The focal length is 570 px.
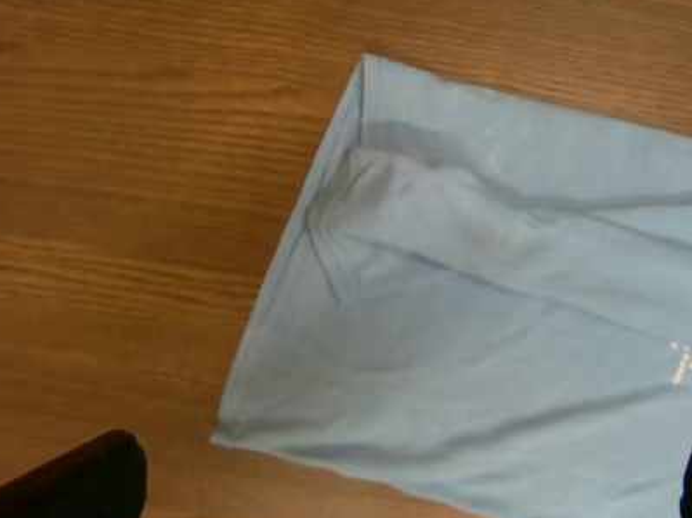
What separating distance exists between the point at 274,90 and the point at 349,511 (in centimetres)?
27.7

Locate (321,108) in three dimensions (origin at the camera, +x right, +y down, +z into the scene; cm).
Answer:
(-1.4, -9.5, 36.2)

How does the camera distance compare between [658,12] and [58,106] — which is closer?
[658,12]

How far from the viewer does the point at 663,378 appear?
0.347 metres

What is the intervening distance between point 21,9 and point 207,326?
0.229 metres

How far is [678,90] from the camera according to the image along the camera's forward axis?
0.337m

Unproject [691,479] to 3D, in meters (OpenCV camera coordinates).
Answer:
(0.058, 0.037, 0.087)

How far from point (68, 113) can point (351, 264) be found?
7.92 inches

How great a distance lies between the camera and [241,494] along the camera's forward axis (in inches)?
14.92

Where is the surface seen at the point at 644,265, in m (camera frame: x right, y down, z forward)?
(0.194, 0.004, 0.345)

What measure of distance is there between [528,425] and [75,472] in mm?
327

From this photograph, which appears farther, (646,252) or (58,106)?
(58,106)

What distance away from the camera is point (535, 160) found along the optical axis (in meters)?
0.349

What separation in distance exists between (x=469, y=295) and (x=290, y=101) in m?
0.168

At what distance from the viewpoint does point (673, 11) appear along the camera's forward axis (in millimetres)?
336

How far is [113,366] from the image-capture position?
383mm

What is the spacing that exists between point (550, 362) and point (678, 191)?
0.139 m

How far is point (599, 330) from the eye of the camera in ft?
1.147

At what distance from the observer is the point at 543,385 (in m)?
0.355

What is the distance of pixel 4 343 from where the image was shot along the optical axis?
1.277 ft

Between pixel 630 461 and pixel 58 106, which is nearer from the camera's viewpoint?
pixel 630 461
